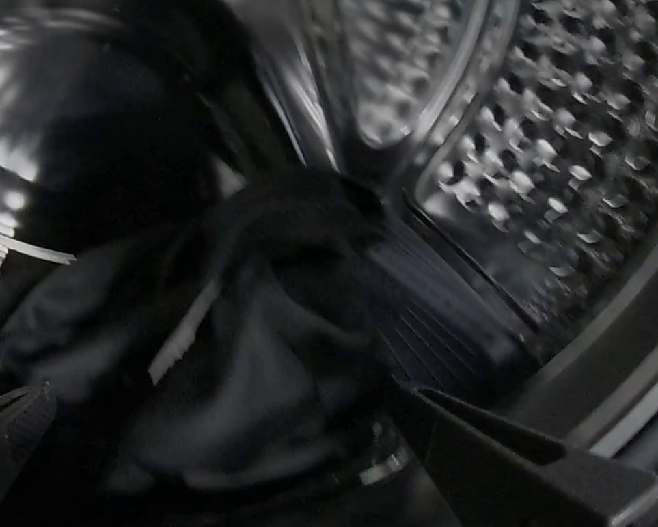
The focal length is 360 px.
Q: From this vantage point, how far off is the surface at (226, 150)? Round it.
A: 22 cm
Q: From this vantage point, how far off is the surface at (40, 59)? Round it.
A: 12 cm
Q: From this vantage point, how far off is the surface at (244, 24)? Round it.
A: 16 cm
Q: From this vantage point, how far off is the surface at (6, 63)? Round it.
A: 11 cm
